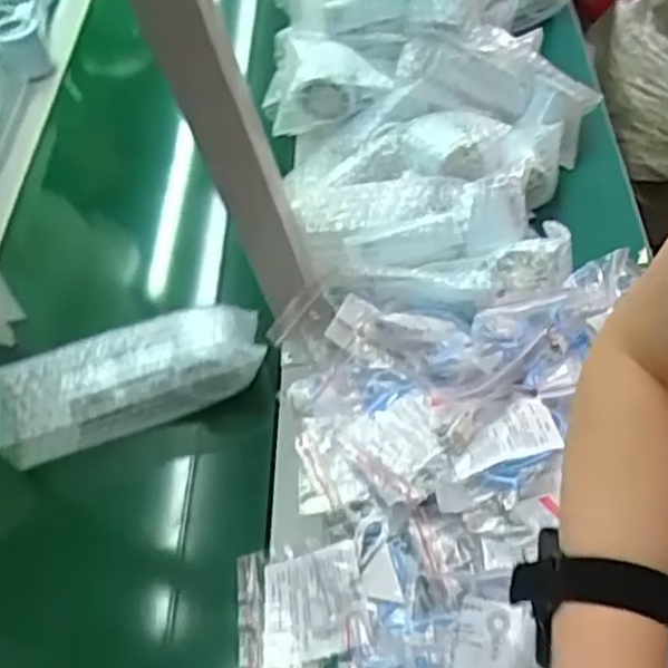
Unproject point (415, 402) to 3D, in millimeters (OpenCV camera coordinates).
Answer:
(63, 50, 586)

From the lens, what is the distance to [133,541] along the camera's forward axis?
39.81 inches

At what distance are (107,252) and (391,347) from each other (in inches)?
25.98

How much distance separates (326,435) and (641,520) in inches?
11.66

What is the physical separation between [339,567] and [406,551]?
47 millimetres

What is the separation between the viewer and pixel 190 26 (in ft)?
1.603

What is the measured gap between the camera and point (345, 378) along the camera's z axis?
2.109ft

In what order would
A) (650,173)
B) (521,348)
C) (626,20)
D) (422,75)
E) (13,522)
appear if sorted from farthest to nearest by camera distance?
(626,20), (650,173), (13,522), (422,75), (521,348)

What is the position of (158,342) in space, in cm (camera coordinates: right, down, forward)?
(-13.8, 0.6, 67.4)

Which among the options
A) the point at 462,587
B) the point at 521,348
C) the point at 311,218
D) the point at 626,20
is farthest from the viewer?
the point at 626,20

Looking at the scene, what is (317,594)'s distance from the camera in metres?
0.566

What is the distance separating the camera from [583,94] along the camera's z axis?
73.3 cm

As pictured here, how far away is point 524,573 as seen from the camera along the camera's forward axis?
39.4 cm

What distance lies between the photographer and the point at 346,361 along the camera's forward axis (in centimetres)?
64.7

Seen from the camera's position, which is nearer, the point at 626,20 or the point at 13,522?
the point at 13,522

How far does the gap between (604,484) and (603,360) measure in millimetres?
60

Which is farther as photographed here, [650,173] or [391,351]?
[650,173]

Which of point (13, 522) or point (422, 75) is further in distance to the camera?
point (13, 522)

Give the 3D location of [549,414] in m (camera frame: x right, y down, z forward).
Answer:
(0.157, 0.058, 0.558)

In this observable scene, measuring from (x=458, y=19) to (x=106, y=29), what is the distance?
0.761 metres

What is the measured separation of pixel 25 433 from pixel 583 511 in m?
0.452

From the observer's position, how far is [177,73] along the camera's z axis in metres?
0.518

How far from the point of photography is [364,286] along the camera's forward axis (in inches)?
25.59
